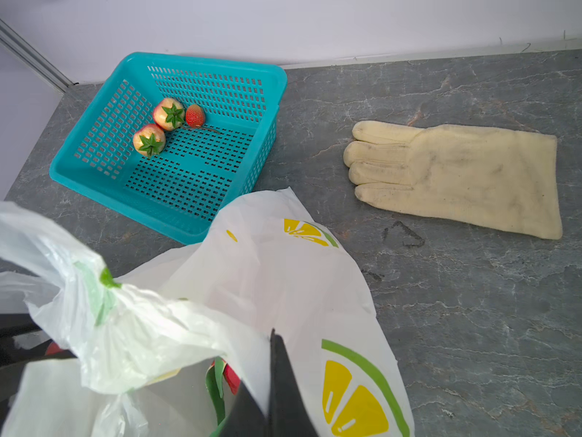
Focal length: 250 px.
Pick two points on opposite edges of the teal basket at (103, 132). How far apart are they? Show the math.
True size ≈ 26.1 cm
Opposite edges: (131, 218), (209, 59)
Size in the image = sqrt((209 - 131)^2 + (218 - 59)^2) = 177 px
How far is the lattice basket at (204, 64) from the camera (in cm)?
36.9
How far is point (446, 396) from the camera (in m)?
0.258
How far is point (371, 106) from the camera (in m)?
0.407
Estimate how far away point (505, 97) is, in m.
0.352
